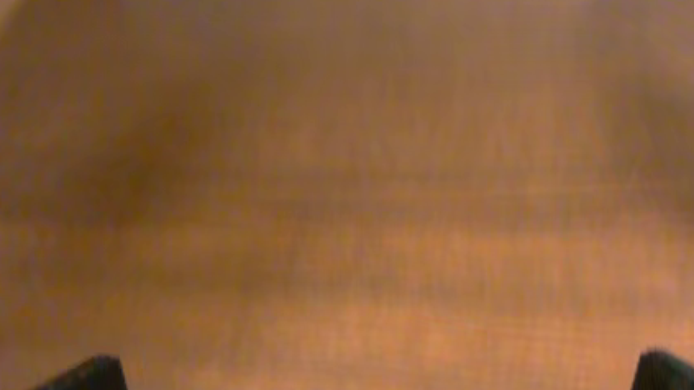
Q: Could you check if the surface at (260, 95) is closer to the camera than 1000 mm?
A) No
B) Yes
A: B
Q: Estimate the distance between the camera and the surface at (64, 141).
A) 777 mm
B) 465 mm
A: B
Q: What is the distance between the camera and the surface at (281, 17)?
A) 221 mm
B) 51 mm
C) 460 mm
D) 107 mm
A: C
